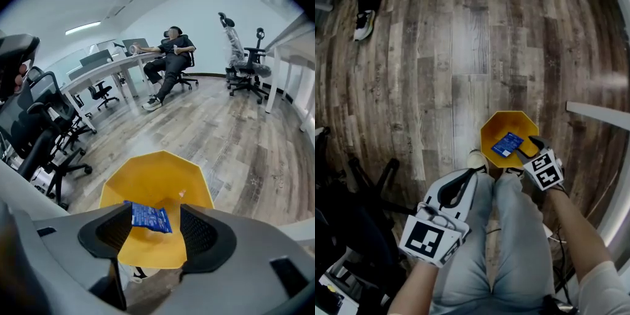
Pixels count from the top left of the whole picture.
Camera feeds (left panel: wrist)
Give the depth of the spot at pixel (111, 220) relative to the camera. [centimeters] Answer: Approximately 5.4 centimeters.
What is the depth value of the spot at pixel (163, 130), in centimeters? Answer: The camera is 75.9 centimeters from the spot at pixel (163, 130).
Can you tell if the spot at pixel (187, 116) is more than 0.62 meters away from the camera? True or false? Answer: True
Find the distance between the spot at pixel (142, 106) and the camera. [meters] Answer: That's 1.001 meters.
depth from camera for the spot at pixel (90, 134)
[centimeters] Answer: 120.0 centimeters.
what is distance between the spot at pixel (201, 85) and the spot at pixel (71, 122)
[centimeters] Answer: roughly 214.3 centimeters
